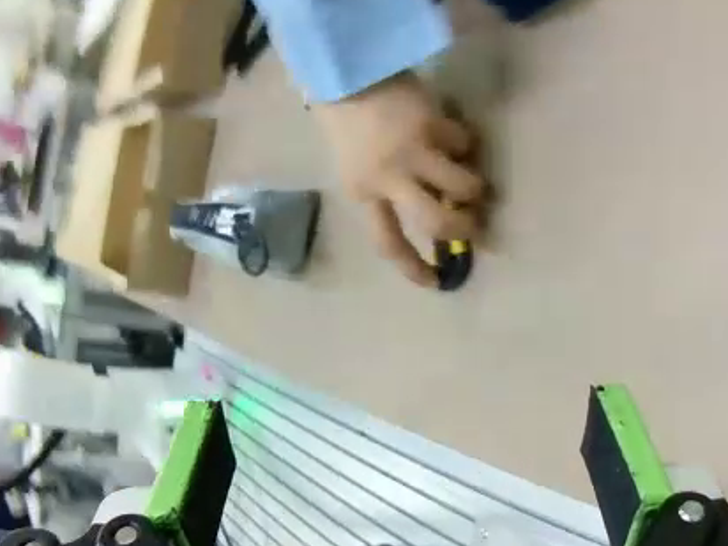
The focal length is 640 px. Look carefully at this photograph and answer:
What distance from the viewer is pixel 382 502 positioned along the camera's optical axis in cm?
69.5

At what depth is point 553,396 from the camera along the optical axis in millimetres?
368

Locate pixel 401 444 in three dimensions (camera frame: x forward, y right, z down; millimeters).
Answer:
(677, 41, 185)

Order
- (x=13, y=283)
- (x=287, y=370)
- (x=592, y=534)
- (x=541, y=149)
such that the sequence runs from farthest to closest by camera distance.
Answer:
1. (x=13, y=283)
2. (x=287, y=370)
3. (x=592, y=534)
4. (x=541, y=149)

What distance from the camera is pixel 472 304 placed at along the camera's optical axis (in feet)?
1.413

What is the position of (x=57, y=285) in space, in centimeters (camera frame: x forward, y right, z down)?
(240.1, -123.6, 5.9)

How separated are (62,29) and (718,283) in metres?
3.038

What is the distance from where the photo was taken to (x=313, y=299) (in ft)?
1.929

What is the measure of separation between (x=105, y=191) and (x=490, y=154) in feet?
2.370

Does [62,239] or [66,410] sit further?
[62,239]

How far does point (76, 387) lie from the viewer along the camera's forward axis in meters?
0.948

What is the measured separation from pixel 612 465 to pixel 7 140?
4.904 metres

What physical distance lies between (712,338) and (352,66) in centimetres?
25.8

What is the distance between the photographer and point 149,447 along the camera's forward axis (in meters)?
1.030

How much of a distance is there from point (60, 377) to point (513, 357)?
79.2 centimetres

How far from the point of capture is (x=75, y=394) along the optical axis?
0.939 metres

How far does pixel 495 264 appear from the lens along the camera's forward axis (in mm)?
418

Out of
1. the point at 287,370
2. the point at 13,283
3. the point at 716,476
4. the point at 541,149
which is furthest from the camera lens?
the point at 13,283

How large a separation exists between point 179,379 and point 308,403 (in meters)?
0.338

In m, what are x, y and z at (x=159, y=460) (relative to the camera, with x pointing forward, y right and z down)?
(1.041, -0.350, 0.324)

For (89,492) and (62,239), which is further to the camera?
(89,492)

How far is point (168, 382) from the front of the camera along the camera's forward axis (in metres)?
1.057

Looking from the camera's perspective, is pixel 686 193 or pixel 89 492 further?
pixel 89 492
